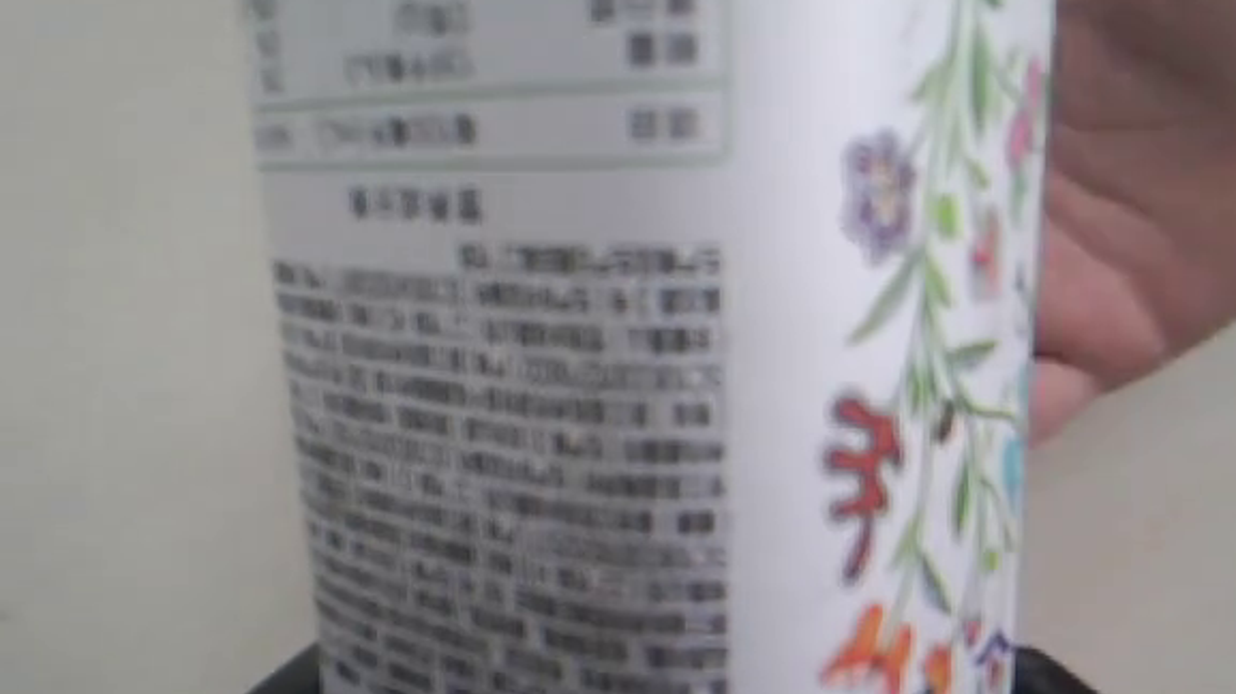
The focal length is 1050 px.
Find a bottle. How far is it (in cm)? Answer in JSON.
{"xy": [654, 258], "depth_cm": 7.0}
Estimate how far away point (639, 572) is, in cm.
7.5
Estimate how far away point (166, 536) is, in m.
0.263
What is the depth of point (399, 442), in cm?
8.4
